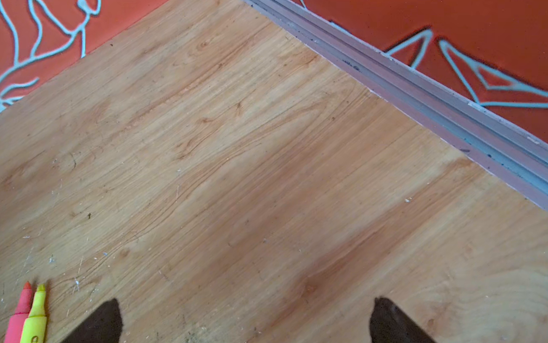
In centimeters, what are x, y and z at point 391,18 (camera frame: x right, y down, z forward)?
(12.6, -15.6, 31.2)

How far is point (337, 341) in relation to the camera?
0.186 metres

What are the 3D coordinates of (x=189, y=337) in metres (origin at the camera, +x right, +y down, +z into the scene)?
(-0.061, 0.109, 0.202)

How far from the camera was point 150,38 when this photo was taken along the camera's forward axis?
1.280ft

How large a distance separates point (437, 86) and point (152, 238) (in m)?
0.317

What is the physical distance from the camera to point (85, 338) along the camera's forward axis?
0.242 ft

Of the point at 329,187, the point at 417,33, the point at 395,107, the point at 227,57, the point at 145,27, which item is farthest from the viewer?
the point at 145,27

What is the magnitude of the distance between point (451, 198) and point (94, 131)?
366mm

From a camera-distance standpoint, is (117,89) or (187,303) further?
(117,89)

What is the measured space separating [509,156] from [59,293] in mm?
399

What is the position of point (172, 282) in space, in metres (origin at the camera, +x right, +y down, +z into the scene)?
(-0.081, 0.081, 0.222)

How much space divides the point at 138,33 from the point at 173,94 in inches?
6.48

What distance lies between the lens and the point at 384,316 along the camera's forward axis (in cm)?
9.3

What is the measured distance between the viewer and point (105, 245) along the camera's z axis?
0.814 feet

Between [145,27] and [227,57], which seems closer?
[227,57]

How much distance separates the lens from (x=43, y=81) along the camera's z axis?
16.80 inches

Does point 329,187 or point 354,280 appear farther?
point 329,187

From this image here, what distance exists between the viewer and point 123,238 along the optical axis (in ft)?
0.813

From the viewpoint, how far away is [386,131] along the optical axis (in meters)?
0.247

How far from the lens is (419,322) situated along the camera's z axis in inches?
7.23

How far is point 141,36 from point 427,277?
0.441 metres

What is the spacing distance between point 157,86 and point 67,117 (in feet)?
0.433

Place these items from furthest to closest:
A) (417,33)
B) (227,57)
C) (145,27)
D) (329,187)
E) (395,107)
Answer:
(145,27)
(227,57)
(417,33)
(395,107)
(329,187)
